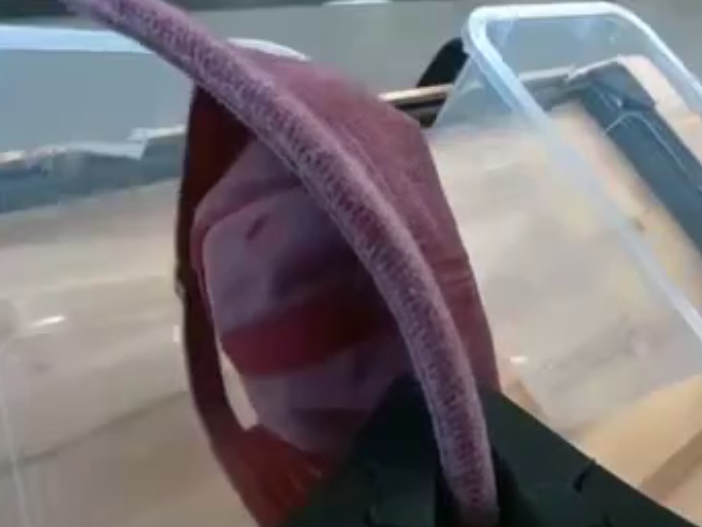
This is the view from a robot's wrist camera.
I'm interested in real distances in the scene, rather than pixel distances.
The distance from the spot at pixel x=157, y=410 to the spot at pixel x=423, y=297 is 12 in.
The segment joining the spot at pixel x=7, y=464 and the spot at pixel x=668, y=248 has a length of 22 in.
Straight-line distance, the spot at pixel x=388, y=254 to the spot at pixel x=42, y=208: 15 in.
Ranking the spot at pixel x=544, y=379 and the spot at pixel x=7, y=464 by depth, the farther comes out as the spot at pixel x=544, y=379.
The distance between the camera and the spot at pixel x=423, y=297 comes out to 3 in.
The distance from the camera to the spot at pixel x=42, y=208 exceeds that to the spot at pixel x=388, y=254 by 13 in.
The spot at pixel x=668, y=248 sits 24 in from the camera.
